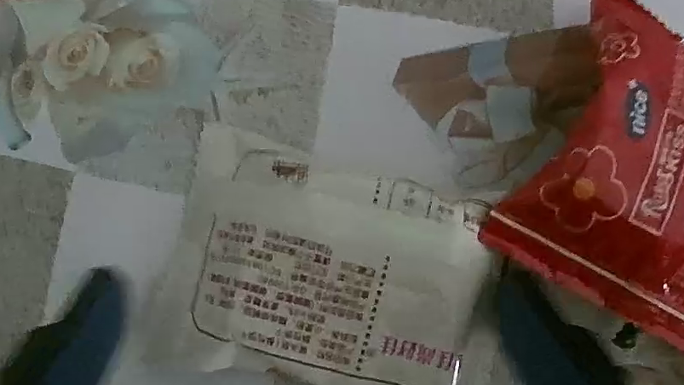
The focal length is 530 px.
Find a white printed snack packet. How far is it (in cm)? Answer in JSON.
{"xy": [340, 280], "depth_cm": 11.0}
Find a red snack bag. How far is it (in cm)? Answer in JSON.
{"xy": [629, 219], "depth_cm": 9.7}
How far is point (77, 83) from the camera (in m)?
0.145
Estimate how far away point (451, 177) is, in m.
0.134
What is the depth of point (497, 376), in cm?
11.9
